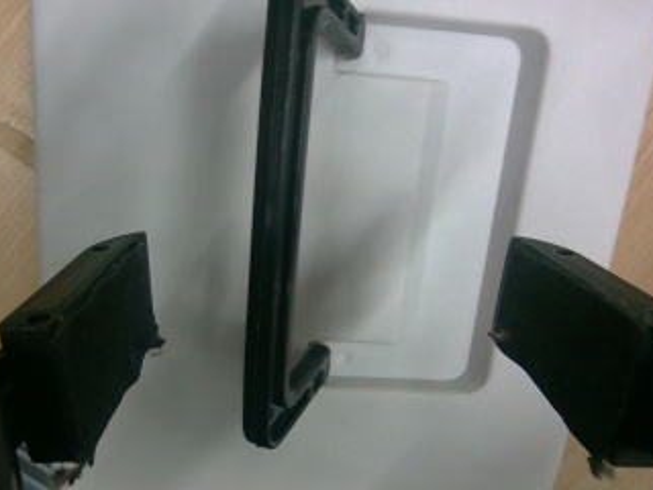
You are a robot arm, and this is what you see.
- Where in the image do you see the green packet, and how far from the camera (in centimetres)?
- no green packet visible
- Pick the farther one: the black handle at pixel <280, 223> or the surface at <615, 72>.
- the surface at <615, 72>
